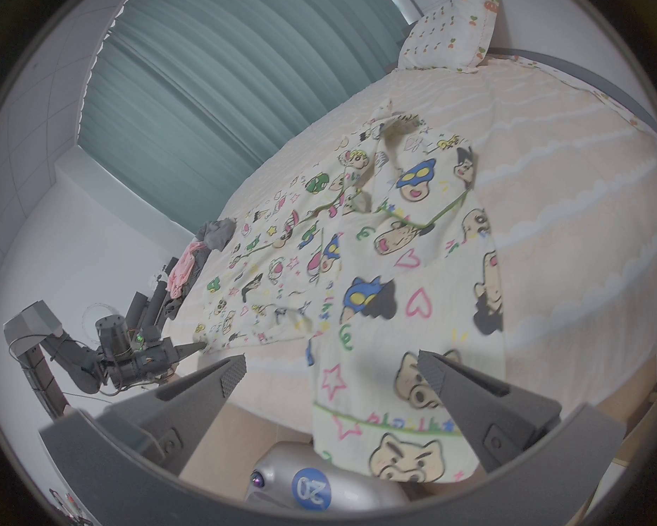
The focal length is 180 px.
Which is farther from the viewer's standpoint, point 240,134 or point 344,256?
point 240,134

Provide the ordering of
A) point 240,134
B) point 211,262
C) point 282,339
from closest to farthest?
1. point 282,339
2. point 211,262
3. point 240,134

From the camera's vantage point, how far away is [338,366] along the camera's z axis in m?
0.14

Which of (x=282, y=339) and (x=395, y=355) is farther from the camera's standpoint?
(x=282, y=339)

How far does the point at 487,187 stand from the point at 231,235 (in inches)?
29.35

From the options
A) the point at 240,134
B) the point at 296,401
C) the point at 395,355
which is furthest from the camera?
the point at 240,134

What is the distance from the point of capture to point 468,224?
0.431 feet

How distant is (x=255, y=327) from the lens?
0.25 meters

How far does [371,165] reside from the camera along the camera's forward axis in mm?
257

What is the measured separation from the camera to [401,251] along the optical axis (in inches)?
6.33

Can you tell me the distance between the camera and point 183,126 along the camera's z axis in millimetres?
1158

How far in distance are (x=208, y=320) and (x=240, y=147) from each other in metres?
1.69

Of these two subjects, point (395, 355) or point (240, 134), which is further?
point (240, 134)

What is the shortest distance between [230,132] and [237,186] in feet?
1.91

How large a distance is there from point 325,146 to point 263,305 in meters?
0.49

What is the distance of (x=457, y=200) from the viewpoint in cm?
14.9

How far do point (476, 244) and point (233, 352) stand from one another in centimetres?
34.6

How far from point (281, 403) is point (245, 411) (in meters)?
0.11

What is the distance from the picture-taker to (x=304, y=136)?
2.961ft

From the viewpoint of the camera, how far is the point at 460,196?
5.88 inches

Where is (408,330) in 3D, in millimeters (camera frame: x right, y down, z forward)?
(62, 52, 130)

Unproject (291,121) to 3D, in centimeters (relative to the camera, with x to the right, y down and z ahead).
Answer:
(-30.9, -118.8, 128.3)

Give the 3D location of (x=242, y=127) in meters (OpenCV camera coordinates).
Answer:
(-0.751, -1.191, 1.282)
